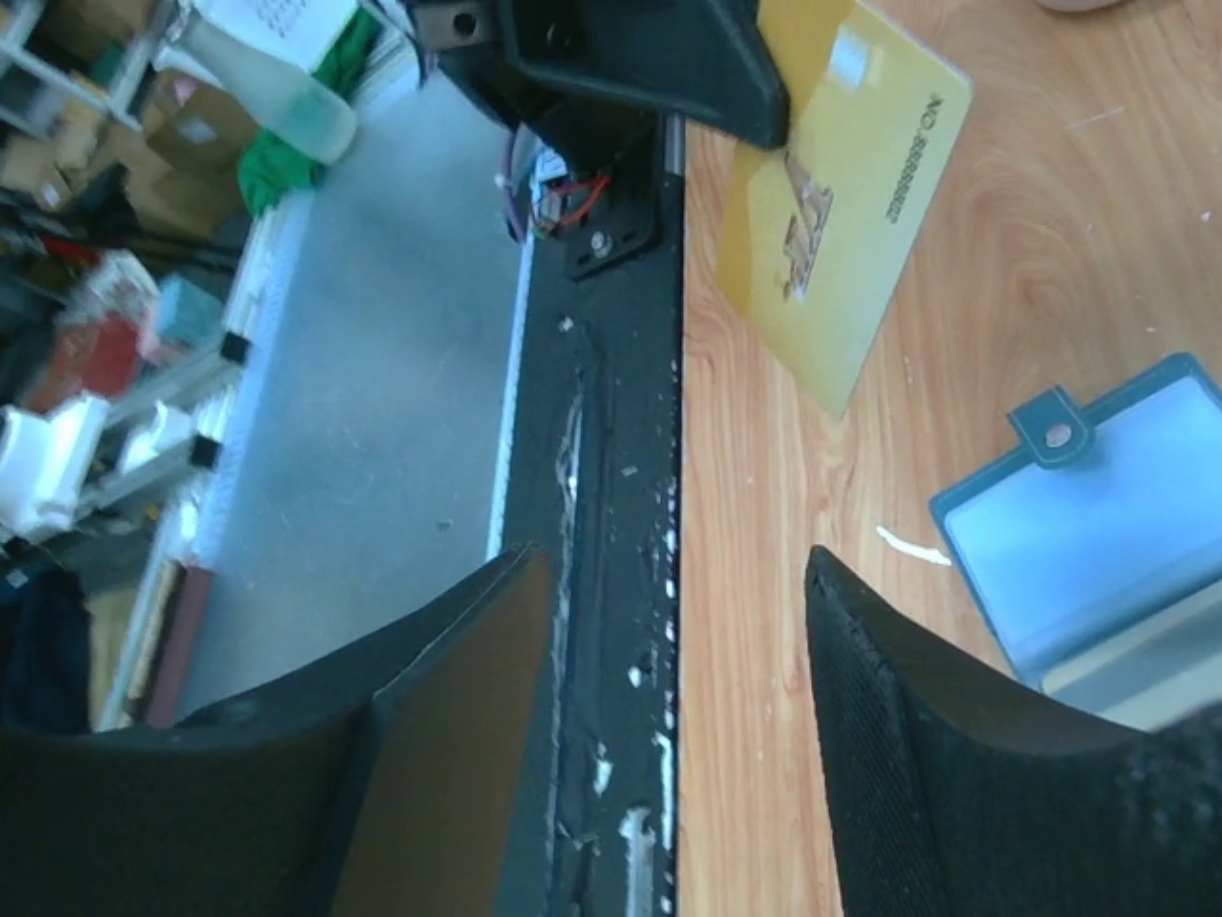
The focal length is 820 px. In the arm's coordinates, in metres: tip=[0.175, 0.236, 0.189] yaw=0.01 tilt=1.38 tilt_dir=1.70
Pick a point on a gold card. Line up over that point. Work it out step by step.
Gold card: at (829, 199)
Spot straight below the gripper: (966, 711)
Error right in the picture ≈ 0.037 m, after correcting for the viewing angle (in raw pixels, the point is left of the landing spot)
Error up in the picture ≈ 0.068 m
Picture right, in the arm's axes = (cos(yaw), sin(yaw)) = (cos(0.01), sin(0.01)) = (1.000, 0.010)
Picture up, in the arm's axes = (-sin(yaw), cos(yaw)) = (-0.010, 1.000)
Move = error right · picture right + error up · picture up = 0.037 · (1.000, 0.010) + 0.068 · (-0.010, 1.000) = (0.036, 0.068) m
Goal = tip + move = (0.175, 0.236) + (0.036, 0.068) = (0.211, 0.304) m
Distance to move = √(0.036² + 0.068²) = 0.077 m
Lined up already (within 0.02 m)? 0.077 ≥ 0.02, so no
